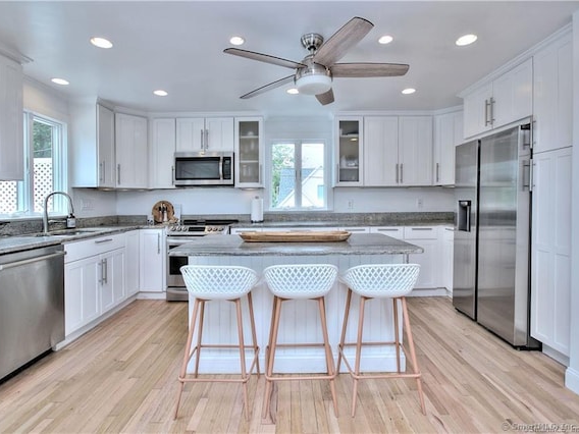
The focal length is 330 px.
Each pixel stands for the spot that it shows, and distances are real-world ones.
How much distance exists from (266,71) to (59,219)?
104 inches

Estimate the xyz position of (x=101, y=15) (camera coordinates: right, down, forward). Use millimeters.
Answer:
(-1189, -1271, 2052)

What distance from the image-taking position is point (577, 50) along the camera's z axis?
2.06 metres

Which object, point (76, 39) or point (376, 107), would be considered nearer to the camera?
point (76, 39)

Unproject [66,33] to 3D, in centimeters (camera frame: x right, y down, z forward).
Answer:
(-155, -128, 225)

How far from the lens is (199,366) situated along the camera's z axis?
2235mm

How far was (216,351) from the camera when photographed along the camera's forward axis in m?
2.26

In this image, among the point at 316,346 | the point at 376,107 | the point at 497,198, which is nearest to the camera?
the point at 316,346

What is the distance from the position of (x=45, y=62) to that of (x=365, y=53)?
2.64 m

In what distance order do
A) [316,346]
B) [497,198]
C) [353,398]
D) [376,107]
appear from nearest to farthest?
1. [353,398]
2. [316,346]
3. [497,198]
4. [376,107]

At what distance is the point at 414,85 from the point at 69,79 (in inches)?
132

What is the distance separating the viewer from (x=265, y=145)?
183 inches

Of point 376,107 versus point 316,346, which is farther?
point 376,107

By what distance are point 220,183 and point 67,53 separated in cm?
208

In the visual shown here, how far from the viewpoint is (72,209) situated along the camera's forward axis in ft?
11.3

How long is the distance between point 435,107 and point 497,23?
195 centimetres

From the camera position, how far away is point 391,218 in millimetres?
4674

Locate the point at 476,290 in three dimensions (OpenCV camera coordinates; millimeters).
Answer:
(1770, 700, 3157)

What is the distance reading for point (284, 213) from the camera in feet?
15.1

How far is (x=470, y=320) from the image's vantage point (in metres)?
3.29

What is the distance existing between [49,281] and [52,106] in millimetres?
2019

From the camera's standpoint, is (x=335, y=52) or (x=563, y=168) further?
(x=563, y=168)

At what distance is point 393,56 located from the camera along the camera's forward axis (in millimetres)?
2644
